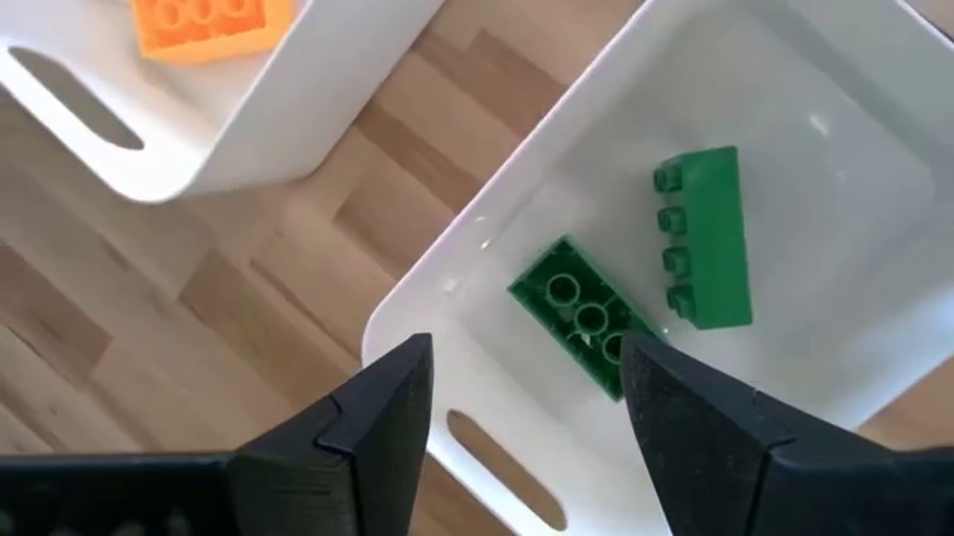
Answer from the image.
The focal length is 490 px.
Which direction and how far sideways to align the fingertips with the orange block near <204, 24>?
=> Left by 13.2 centimeters
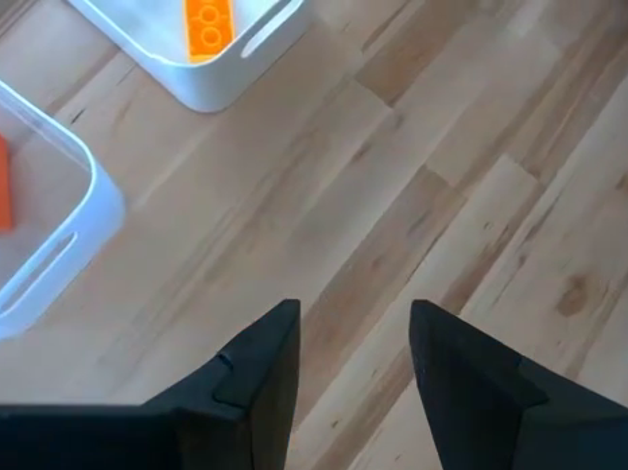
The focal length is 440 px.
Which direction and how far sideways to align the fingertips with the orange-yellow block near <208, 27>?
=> Left by 8.8 centimeters
